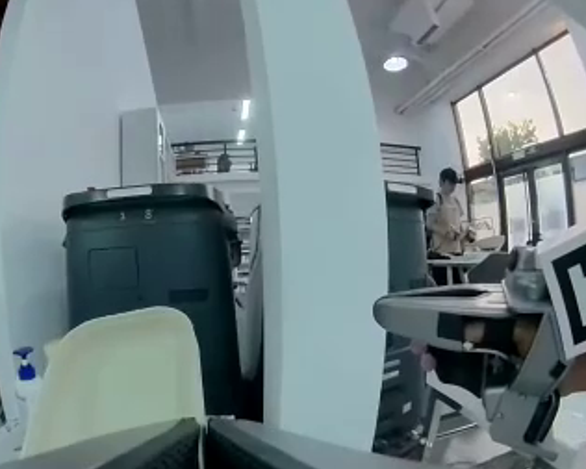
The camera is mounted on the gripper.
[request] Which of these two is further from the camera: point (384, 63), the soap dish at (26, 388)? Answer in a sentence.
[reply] Looking at point (384, 63) and the soap dish at (26, 388), the one further back is point (384, 63).
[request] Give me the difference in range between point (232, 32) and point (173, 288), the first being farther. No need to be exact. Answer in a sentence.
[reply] The distance from the camera to point (232, 32) exceeds that to point (173, 288) by 139 inches.
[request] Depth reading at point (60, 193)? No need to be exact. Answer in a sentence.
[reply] Looking through the camera, point (60, 193) is about 34 inches away.
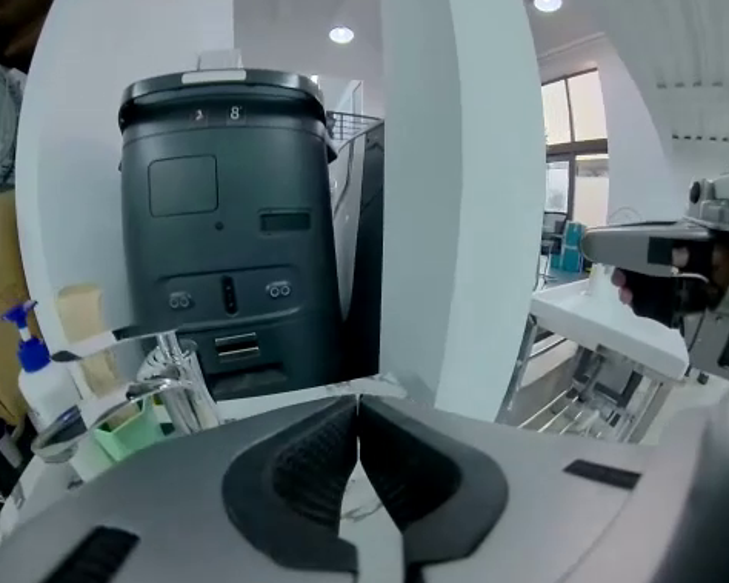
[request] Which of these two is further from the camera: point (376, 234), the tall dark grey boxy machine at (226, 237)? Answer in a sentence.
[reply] Looking at point (376, 234) and the tall dark grey boxy machine at (226, 237), the one further back is point (376, 234).
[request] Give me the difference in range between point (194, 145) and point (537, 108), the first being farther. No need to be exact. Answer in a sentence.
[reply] The distance from the camera to point (194, 145) exceeds that to point (537, 108) by 4 inches.
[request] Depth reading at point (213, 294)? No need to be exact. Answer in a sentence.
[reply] Looking through the camera, point (213, 294) is about 19 inches away.
